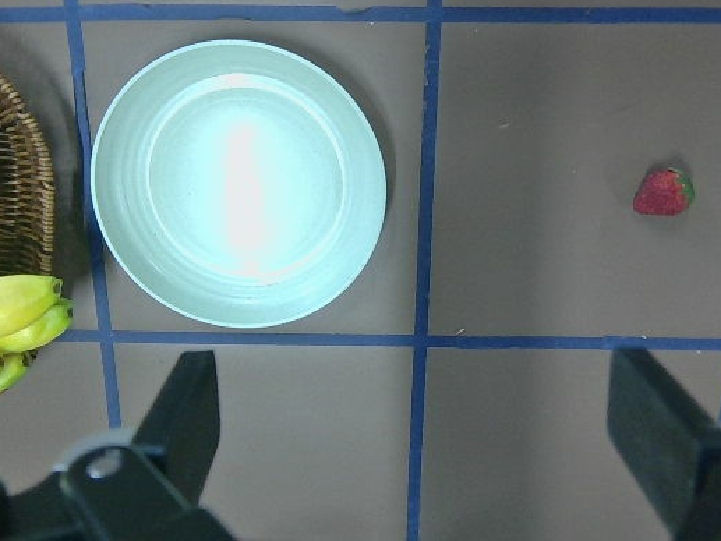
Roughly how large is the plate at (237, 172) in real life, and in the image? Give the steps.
True size ≈ 19.8 cm
Opposite edges: (91, 184), (385, 184)
Size in pixels = 385 - 91 = 294 px
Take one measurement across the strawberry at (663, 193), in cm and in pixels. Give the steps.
True size ≈ 3.1 cm
Opposite edges: (663, 169), (663, 215)
Size in pixels = 215 - 169 = 46 px
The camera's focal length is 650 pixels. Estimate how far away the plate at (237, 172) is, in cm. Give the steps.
Distance = focal length × true size / size in pixels = 650 × 19.8 / 294 = 43.8 cm
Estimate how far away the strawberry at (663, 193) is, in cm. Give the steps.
Distance = focal length × true size / size in pixels = 650 × 3.1 / 46 = 43.8 cm
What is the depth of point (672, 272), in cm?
47.4
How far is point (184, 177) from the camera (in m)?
0.452
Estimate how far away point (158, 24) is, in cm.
43.3
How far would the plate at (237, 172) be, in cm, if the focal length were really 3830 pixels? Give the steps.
Distance = focal length × true size / size in pixels = 3830 × 19.8 / 294 = 257.9 cm
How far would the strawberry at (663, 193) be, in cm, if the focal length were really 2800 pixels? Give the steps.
Distance = focal length × true size / size in pixels = 2800 × 3.1 / 46 = 188.7 cm
